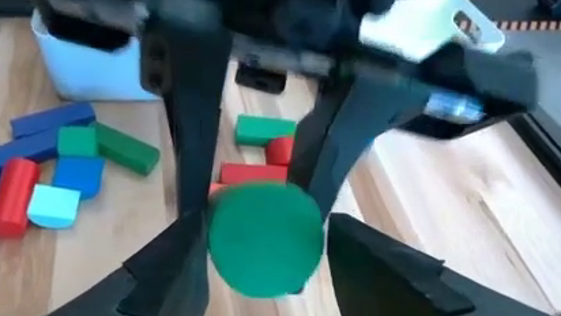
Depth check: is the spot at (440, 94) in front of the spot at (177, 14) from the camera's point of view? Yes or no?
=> no
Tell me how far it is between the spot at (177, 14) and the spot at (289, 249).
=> Best guess: 8.8 centimeters.
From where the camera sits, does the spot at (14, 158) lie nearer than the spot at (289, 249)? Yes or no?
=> no
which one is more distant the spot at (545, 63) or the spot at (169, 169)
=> The spot at (545, 63) is further.
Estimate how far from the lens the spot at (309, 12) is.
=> Maybe 15.4 centimeters.
